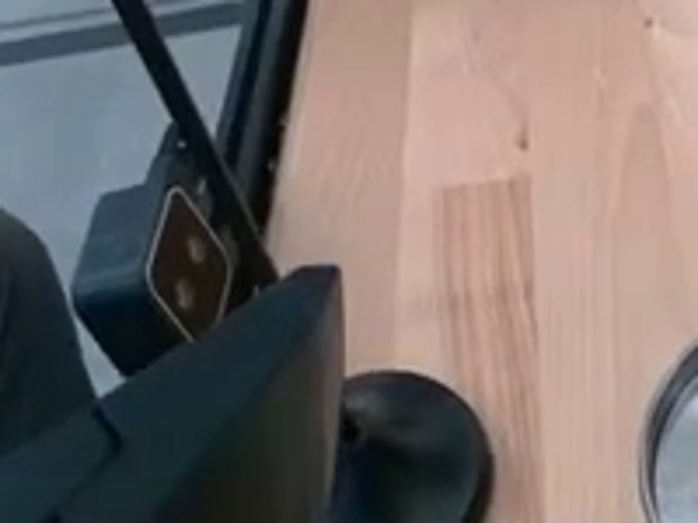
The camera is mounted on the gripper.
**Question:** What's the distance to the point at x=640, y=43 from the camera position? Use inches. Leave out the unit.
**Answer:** 16.5

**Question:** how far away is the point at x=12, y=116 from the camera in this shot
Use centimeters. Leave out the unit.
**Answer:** 187.9

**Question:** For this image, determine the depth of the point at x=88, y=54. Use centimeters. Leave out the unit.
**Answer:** 193.0

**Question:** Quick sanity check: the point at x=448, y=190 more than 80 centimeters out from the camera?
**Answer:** No.

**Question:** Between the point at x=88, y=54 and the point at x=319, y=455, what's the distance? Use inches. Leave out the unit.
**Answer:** 75.4

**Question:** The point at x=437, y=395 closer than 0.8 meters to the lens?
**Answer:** Yes.

